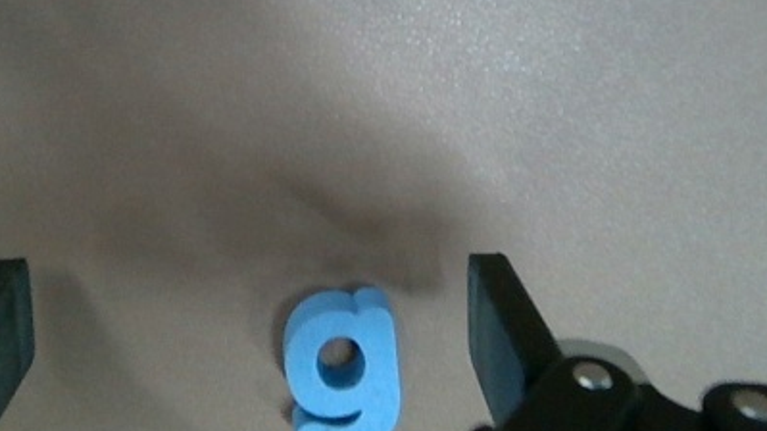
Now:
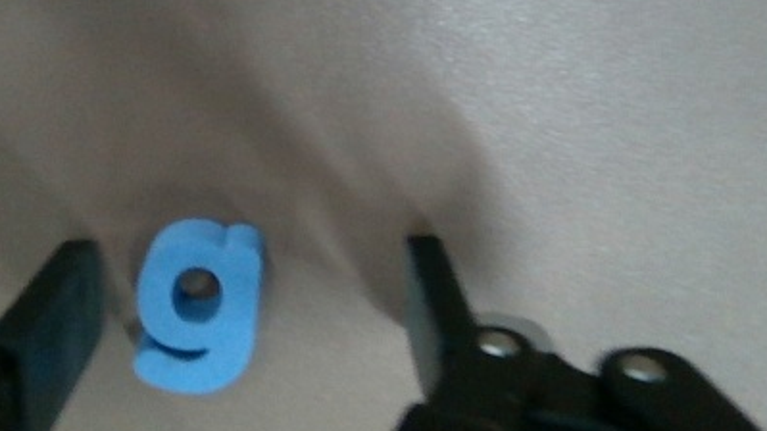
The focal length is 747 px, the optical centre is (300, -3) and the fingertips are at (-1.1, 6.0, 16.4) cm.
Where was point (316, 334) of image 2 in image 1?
[451, 374]
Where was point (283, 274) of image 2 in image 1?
[411, 325]
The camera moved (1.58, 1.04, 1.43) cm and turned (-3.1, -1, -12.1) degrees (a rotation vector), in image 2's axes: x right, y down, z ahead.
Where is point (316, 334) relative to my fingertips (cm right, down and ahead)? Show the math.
In image 1: (451, 374)
Lens distortion: small
Corrected for the turn = (451, 374) rotated by (3.1, 1, 12.1) degrees = (384, 350)
Disparity in x = 384 - 316 = 68 px
Pixels from centre = 384 - 300 = 84 px
Depth = (focal length * move right - pixels from centre * move ahead) / disparity = (747 * 1.58 - 84 * 1.43) / 68 = (1180.26 - 120.12) / 68 = 1060.14 / 68 = 15.6 cm
Right of the camera = (x - centre x) * depth / focal length = (316 - 300) * 15.6 / 747 = 0.3 cm
Down from the camera = (y - centre y) * depth / focal length = (334 - (-3)) * 15.6 / 747 = 7.0 cm
From the fingertips = (right, down, depth) - fingertips = (0.3, 7.0, 15.6) - (-1.1, 6.0, 16.4) = (1.4, 1.0, -0.8) cm
Would the fingertips close on that exact spot? maybe
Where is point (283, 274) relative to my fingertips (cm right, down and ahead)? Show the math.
In image 1: (411, 325)
Lens distortion: small
Corrected for the turn = (411, 325) rotated by (3.1, 1, 12.1) degrees = (356, 296)
Disparity in x = 356 - 283 = 73 px
Pixels from centre = 356 - 300 = 56 px
Depth = (focal length * move right - pixels from centre * move ahead) / disparity = (747 * 1.58 - 56 * 1.43) / 73 = (1180.26 - 80.08) / 73 = 1100.18 / 73 = 15.1 cm
Right of the camera = (x - centre x) * depth / focal length = (283 - 300) * 15.1 / 747 = -0.3 cm
Down from the camera = (y - centre y) * depth / focal length = (274 - (-3)) * 15.1 / 747 = 5.6 cm
From the fingertips = (right, down, depth) - fingertips = (-0.3, 5.6, 15.1) - (-1.1, 6.0, 16.4) = (0.8, -0.4, -1.3) cm
Would the fingertips close on that exact spot? yes
